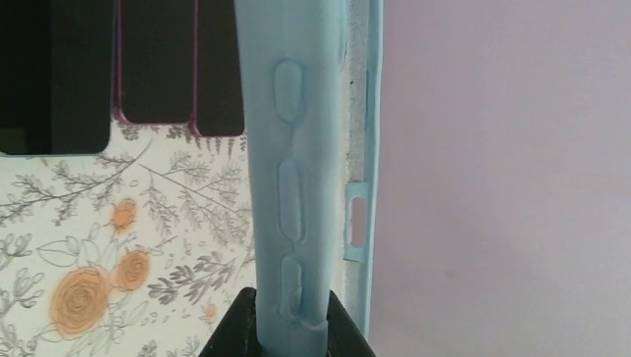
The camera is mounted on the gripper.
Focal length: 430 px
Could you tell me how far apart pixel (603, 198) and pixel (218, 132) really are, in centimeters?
about 56.7 centimeters

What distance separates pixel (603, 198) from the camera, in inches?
about 24.9 inches

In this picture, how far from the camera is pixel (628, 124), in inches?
about 23.9 inches

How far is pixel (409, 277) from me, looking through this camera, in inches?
about 29.6 inches

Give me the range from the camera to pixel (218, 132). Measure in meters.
about 0.342 meters

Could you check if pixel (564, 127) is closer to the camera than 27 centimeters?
nope

